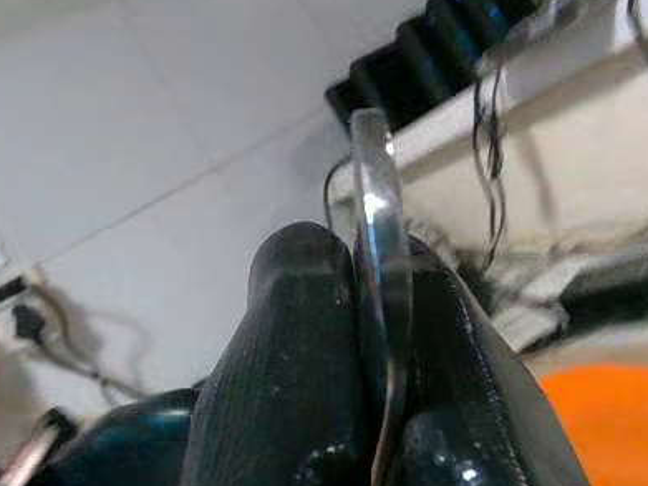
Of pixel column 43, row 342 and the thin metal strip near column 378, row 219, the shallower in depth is the thin metal strip near column 378, row 219.
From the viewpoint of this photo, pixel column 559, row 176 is 25.2 inches away.
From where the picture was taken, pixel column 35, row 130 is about 32.3 inches away.
